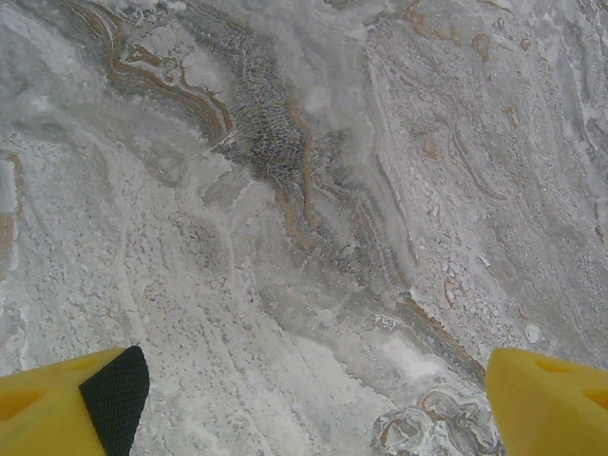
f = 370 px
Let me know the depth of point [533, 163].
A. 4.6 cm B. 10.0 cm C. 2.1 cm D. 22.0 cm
D
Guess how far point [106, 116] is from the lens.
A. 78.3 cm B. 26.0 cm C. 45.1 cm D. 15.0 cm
D
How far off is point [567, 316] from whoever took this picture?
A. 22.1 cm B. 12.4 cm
A
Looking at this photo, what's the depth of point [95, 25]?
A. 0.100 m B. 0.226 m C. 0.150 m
C
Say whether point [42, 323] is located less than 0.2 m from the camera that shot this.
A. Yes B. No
A
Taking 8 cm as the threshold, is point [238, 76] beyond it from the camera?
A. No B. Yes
B
